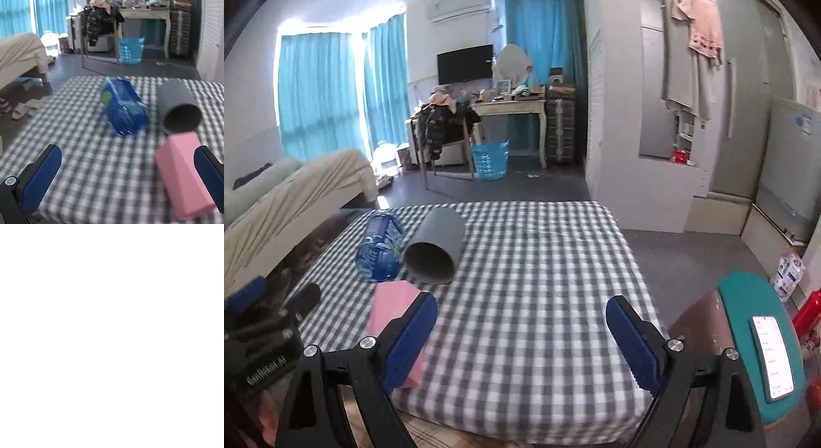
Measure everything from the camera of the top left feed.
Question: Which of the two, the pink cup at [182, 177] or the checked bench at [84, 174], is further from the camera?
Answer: the checked bench

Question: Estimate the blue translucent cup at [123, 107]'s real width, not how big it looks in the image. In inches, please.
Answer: roughly 2.3 inches

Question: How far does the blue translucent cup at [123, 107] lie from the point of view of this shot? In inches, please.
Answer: roughly 9.7 inches

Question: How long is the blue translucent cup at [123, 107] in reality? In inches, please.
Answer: roughly 4.6 inches

